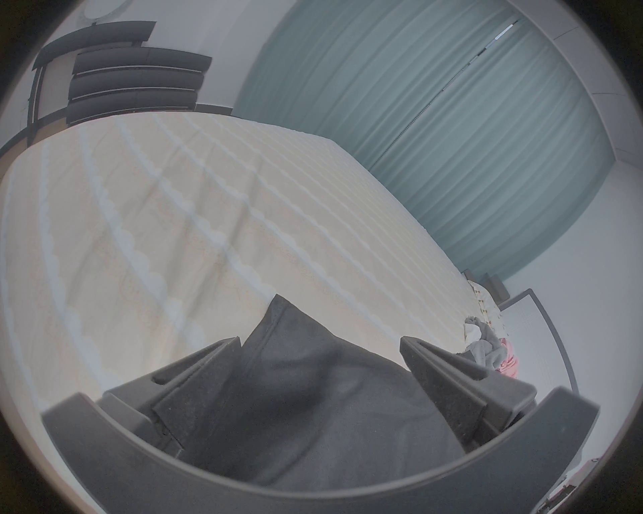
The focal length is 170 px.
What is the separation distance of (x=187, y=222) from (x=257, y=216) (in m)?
0.09

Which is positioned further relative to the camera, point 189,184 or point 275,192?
point 275,192

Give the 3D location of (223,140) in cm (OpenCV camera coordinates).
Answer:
(-20.3, -24.5, 29.4)

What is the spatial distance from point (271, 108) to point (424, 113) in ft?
4.47

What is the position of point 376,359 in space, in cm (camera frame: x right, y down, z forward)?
(6.5, 11.9, 17.9)

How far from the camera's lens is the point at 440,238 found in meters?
1.33

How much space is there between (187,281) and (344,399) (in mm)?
182

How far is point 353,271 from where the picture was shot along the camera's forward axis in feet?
0.92

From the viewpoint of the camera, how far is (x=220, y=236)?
0.568ft

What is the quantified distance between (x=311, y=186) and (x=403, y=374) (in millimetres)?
392

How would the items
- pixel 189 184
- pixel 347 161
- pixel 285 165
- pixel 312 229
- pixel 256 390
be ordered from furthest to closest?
pixel 347 161
pixel 285 165
pixel 312 229
pixel 189 184
pixel 256 390

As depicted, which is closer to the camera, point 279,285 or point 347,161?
point 279,285

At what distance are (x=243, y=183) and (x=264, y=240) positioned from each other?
0.384ft

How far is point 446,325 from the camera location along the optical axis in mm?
393

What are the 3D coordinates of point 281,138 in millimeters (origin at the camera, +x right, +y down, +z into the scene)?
(-127, -394, 502)

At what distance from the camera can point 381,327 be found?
0.24 m

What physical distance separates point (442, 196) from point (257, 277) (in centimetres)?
153.0

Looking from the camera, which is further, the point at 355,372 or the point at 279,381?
the point at 355,372

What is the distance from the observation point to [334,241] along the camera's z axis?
0.30 meters

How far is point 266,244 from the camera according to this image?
0.679 ft

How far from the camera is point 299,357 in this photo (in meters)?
0.14

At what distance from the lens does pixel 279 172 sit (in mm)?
336

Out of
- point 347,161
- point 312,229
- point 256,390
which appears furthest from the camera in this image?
point 347,161
